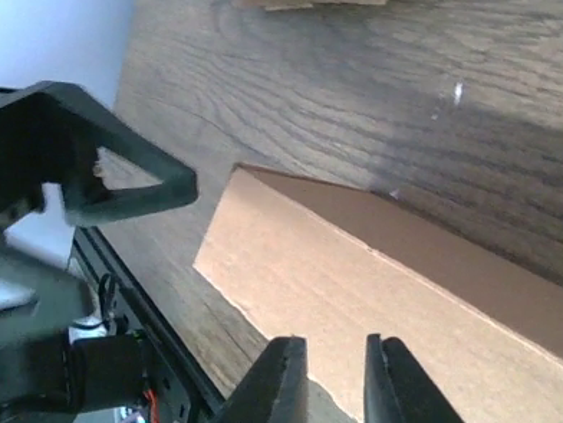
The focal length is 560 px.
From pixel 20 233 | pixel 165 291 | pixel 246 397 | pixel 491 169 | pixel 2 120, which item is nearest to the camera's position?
pixel 246 397

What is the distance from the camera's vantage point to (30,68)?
0.69 m

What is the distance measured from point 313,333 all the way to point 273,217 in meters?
0.05

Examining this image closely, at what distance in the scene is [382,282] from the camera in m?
0.18

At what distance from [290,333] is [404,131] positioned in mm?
140

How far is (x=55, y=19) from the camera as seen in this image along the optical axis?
2.228ft

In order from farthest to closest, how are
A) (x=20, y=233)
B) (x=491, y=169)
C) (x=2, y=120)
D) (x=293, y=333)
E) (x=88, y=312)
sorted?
(x=20, y=233) > (x=491, y=169) > (x=2, y=120) > (x=293, y=333) > (x=88, y=312)

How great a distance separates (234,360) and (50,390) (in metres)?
0.15

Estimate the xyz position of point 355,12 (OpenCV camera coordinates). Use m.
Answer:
(0.046, -0.123, 0.336)

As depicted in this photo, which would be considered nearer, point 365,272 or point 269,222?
point 365,272

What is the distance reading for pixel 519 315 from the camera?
0.16 metres

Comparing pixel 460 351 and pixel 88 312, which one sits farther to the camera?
pixel 88 312

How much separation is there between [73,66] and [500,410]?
688 millimetres

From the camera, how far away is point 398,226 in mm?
242

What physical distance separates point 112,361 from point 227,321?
12.9 centimetres

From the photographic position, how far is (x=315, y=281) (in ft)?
0.67

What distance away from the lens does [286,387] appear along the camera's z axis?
0.257ft

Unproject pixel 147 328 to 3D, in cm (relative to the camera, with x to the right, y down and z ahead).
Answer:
(-12.2, 10.7, 53.5)

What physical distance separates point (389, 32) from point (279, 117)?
0.11 metres

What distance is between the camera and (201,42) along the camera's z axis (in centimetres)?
50.6

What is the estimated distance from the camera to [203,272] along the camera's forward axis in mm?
262

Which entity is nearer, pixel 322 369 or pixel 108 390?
pixel 322 369

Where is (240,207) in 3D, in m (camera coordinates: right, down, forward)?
(-0.018, -0.002, 0.250)
